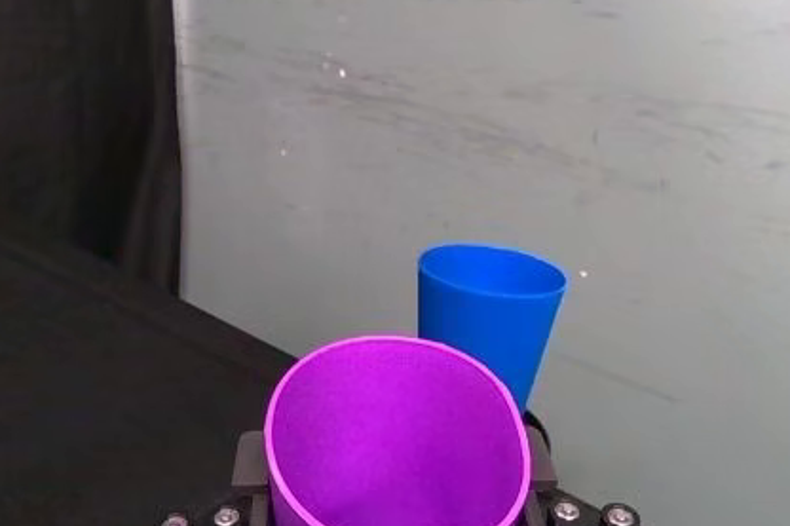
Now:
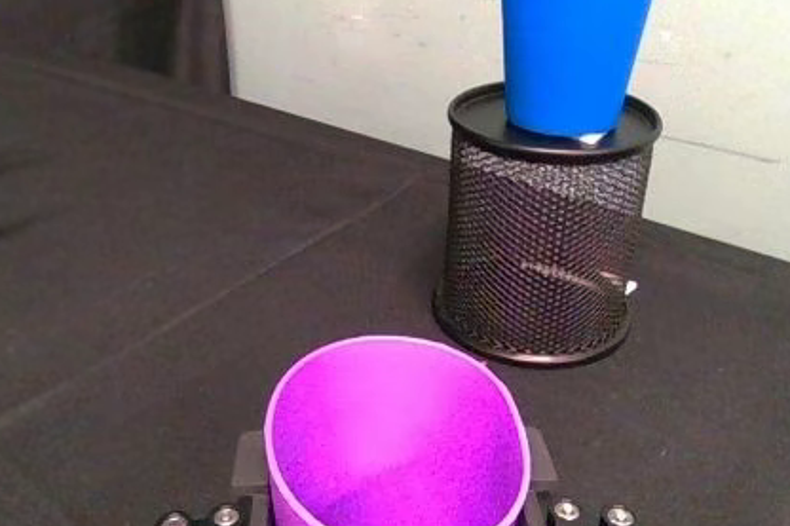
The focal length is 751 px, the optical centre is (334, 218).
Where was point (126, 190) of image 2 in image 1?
[65, 412]
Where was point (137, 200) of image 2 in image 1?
[75, 425]
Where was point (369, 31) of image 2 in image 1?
[317, 224]
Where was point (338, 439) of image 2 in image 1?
moved
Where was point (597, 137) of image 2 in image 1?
hidden
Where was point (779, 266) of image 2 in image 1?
out of view
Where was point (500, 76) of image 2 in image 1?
hidden
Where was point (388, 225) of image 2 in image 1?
hidden
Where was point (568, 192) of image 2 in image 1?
hidden
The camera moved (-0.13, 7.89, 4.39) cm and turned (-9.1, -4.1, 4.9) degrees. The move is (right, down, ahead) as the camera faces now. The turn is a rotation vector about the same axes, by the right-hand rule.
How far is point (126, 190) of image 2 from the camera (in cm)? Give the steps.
Same point in image 1: (65, 412)
Lens distortion: small
With the camera's turn undone = (65, 412) rotated by (9.1, 4.1, -4.9) degrees = (143, 305)
Parallax in y = 305 − 190 = 115 px
Pixels from centre = 305 − 218 = 87 px
Depth = (focal length × move down − pixels from centre × move ahead) / parallax = (751 × 7.89 − 87 × 4.39) / 115 = (5925.39 − 381.93) / 115 = 5543.46 / 115 = 48.2 cm
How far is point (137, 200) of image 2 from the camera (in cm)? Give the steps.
Same point in image 1: (75, 425)
Lens distortion: small
With the camera's turn undone = (75, 425) rotated by (9.1, 4.1, -4.9) degrees = (154, 316)
Parallax in y = 316 − 200 = 116 px
Pixels from centre = 316 − 218 = 98 px
Depth = (focal length × move down − pixels from centre × move ahead) / parallax = (751 × 7.89 − 98 × 4.39) / 116 = (5925.39 − 430.22) / 116 = 5495.17 / 116 = 47.4 cm
